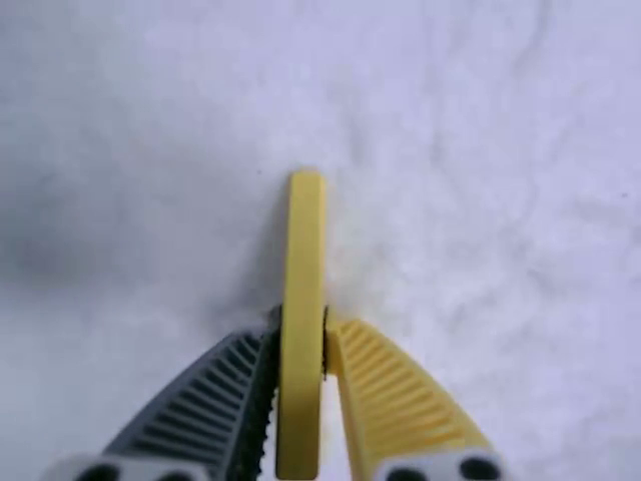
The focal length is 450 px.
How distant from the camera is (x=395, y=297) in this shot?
0.130 m

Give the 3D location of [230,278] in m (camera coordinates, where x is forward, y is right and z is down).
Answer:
(0.127, -0.025, 0.010)

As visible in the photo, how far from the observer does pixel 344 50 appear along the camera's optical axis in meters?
0.105

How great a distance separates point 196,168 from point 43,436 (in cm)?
10.7

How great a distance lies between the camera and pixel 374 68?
10.6 centimetres

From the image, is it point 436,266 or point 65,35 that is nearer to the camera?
point 65,35

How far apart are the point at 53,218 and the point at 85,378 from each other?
0.171 feet

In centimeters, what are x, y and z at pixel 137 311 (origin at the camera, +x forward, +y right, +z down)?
(13.1, -5.3, 2.0)

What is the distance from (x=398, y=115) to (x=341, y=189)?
2.3 centimetres

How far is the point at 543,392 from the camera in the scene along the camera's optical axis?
14.3 cm

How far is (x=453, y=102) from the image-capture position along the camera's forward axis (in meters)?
0.110

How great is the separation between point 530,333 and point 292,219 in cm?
8.0

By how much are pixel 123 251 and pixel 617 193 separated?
0.435ft

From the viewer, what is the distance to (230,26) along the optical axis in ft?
0.336

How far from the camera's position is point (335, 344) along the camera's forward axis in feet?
0.366

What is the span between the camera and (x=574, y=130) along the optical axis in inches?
4.44

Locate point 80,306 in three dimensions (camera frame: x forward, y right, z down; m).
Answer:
(0.130, -0.068, 0.018)

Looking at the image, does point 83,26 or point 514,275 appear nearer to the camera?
point 83,26

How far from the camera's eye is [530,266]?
0.127 metres

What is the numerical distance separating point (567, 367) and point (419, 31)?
10.8 cm
